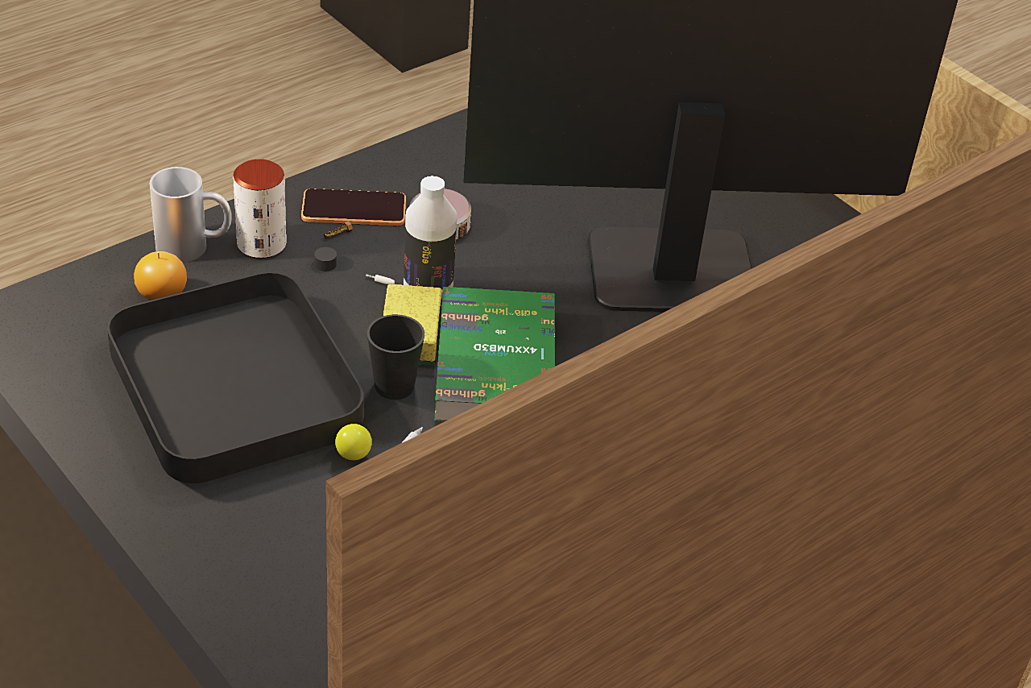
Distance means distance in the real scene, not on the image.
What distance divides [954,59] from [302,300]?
2.738 m

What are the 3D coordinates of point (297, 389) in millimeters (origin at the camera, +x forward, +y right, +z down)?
(2102, -268, 56)

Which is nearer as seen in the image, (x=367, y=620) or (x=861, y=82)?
(x=367, y=620)

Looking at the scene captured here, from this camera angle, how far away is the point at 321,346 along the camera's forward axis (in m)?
2.162

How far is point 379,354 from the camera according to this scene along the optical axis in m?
2.048

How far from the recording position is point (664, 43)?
2.074 metres

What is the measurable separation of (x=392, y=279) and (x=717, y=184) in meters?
0.445

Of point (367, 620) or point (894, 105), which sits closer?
point (367, 620)

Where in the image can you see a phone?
[354,207]

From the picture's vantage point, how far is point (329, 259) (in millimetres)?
2267

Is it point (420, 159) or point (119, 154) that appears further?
point (119, 154)

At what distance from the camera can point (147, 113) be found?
4.012 metres

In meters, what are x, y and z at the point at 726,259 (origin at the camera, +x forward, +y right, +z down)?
(2.338, 0.290, -0.116)

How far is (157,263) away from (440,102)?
2031 mm

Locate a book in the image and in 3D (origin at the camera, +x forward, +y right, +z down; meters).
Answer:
(490, 345), at (2.138, -0.031, 0.002)

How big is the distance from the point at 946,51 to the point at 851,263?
3.186m

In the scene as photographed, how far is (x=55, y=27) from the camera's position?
4.255m

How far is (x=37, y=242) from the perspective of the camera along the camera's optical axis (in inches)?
143.22

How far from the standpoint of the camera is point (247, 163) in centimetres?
223.8
